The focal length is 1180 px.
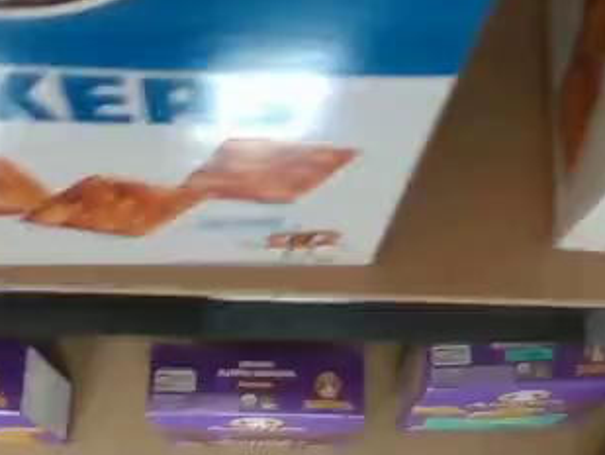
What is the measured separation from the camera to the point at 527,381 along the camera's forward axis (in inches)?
30.18

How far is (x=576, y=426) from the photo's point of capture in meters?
0.962

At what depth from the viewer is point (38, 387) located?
80.1 centimetres

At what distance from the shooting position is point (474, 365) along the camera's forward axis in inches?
30.17

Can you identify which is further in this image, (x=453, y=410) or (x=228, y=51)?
(x=453, y=410)

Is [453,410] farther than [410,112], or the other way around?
[453,410]

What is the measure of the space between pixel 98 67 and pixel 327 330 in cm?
18.8

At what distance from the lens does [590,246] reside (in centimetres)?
31.3

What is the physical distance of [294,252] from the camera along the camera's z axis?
0.978ft

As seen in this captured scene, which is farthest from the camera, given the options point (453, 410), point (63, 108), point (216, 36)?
point (453, 410)

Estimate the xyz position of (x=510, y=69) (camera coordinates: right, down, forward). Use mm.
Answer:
(59, -45, 332)

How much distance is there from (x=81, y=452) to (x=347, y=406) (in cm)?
28.2

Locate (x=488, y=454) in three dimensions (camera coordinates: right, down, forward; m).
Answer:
(0.153, 0.186, 0.962)

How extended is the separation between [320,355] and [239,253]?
0.471m

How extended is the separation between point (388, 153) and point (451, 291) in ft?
0.321

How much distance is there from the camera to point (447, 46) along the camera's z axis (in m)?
0.176

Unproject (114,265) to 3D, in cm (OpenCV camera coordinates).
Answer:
(-4.9, 1.0, 31.0)

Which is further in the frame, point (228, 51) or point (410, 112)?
point (410, 112)

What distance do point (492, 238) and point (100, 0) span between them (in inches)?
6.95

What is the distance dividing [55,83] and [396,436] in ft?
2.622

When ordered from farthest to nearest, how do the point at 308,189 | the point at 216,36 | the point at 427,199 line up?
the point at 427,199 → the point at 308,189 → the point at 216,36

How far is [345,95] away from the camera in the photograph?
0.639 feet

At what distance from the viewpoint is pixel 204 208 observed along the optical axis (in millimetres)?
257
